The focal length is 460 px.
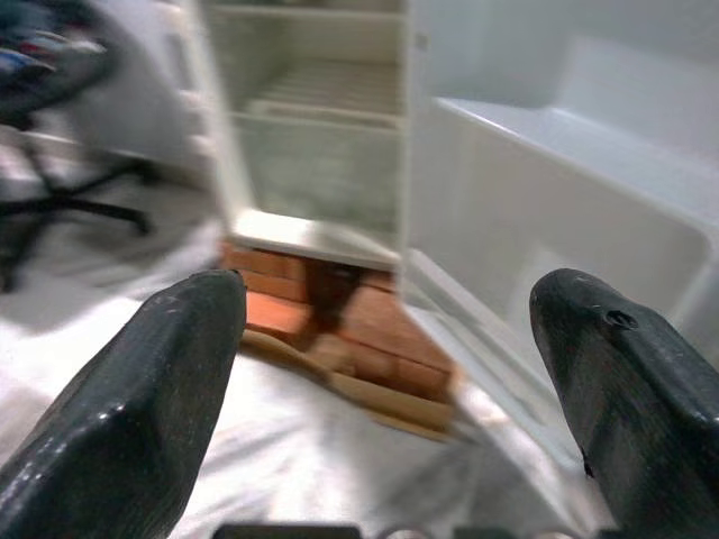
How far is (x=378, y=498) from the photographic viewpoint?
782 millimetres

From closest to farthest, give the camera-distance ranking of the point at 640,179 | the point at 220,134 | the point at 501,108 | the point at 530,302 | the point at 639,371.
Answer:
the point at 639,371 → the point at 530,302 → the point at 640,179 → the point at 501,108 → the point at 220,134

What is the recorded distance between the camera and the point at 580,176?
1.233 feet

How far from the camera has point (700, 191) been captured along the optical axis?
30.7cm

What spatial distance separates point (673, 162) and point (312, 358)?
2.517 feet

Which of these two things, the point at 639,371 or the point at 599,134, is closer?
the point at 639,371

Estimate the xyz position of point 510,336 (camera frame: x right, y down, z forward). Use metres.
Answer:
(0.176, 0.080, 0.541)

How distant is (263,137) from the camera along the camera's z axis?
2.836ft

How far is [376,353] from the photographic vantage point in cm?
84.4

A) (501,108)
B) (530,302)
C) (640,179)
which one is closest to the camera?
(530,302)

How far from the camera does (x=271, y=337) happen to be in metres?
0.945

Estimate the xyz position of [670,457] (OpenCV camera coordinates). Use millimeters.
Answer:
(41, 25, 60)

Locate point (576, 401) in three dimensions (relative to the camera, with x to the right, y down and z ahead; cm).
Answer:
(3.9, 2.4, 8.3)

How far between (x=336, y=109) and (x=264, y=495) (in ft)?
2.242

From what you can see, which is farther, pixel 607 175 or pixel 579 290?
pixel 607 175

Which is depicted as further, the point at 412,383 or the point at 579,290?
the point at 412,383

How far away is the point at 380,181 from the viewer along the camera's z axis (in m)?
0.857

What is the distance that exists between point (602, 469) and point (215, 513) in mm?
829

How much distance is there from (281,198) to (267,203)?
3.6 centimetres

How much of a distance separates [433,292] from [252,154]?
488 mm

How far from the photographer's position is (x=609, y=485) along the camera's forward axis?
0.074 metres

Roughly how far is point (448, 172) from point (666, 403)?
47.5 cm

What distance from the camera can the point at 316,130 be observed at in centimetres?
83.0
